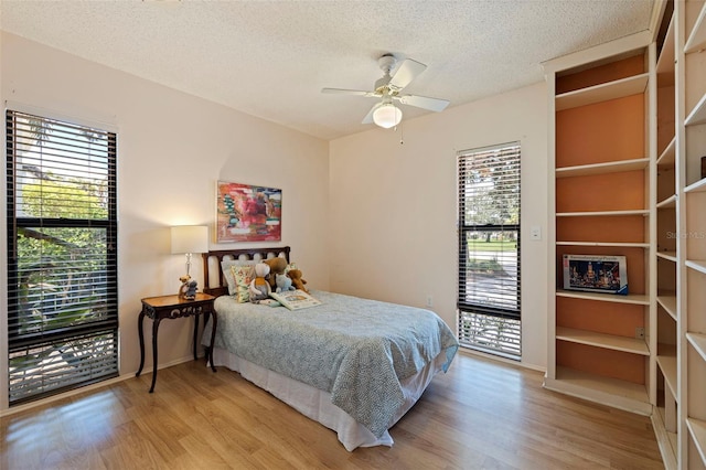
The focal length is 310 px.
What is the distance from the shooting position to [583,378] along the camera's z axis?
8.39ft

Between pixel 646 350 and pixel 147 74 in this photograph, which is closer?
pixel 646 350

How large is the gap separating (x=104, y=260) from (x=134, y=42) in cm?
176

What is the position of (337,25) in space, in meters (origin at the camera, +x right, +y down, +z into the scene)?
(-0.11, -1.42, 2.13)

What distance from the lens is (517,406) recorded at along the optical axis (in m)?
2.33

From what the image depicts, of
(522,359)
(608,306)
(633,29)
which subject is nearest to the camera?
(633,29)

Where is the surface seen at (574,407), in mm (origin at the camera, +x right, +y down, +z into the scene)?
(1625, 1268, 2309)

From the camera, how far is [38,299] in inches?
92.4

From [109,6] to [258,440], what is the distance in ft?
9.38

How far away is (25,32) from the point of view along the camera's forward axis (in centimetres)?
223

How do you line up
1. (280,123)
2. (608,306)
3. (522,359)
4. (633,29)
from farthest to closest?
1. (280,123)
2. (522,359)
3. (608,306)
4. (633,29)

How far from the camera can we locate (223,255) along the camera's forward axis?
346 cm

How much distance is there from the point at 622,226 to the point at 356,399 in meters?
2.47

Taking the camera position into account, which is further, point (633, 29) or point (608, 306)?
point (608, 306)

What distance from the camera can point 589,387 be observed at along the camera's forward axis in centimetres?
243

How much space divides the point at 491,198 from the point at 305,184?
242 cm

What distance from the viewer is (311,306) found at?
9.61ft

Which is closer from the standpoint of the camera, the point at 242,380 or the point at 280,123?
the point at 242,380

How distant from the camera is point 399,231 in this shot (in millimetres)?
3980

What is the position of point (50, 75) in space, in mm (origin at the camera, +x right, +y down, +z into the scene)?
(-2315, -1219, 2402)

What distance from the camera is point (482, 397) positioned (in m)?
2.47

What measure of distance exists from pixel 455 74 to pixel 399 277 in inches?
91.1

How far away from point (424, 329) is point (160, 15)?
9.28ft
